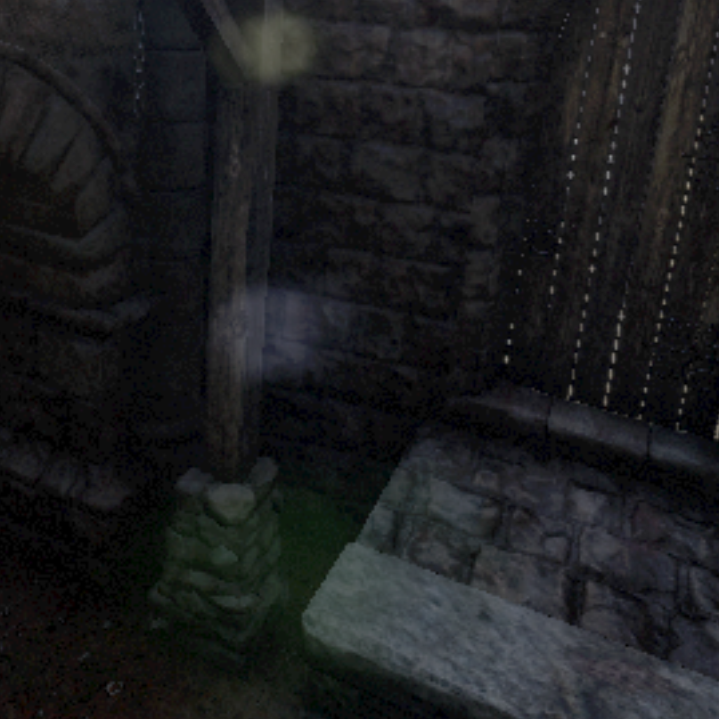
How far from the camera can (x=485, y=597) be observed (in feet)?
16.5

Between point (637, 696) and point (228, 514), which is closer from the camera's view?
point (637, 696)

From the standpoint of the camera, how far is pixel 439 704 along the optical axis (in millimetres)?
4532

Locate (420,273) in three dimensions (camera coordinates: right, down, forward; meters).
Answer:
(0.43, -0.65, 6.26)

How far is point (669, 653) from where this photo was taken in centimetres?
493

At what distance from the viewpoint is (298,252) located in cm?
648

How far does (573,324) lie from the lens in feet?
20.9

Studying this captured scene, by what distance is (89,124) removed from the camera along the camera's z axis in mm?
5135

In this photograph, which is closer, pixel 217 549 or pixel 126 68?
pixel 126 68

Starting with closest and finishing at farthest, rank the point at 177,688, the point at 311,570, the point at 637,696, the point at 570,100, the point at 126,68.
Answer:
1. the point at 637,696
2. the point at 126,68
3. the point at 570,100
4. the point at 177,688
5. the point at 311,570

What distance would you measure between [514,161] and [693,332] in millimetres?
1635

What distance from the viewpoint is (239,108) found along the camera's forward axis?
191 inches

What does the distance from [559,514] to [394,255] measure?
1990 mm

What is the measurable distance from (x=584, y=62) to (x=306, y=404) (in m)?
3.33

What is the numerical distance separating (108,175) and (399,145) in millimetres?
2021

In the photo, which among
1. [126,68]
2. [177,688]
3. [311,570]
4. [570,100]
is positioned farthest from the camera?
[311,570]

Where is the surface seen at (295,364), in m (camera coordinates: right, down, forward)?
(-0.52, 0.00, 6.89)

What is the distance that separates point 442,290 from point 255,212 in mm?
1705

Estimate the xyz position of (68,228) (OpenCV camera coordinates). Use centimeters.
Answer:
(-189, -84, 533)

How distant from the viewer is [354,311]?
655 cm

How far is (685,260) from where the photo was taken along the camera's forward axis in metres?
5.87

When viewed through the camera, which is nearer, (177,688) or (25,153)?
(25,153)

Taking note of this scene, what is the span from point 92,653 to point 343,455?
2.26 m
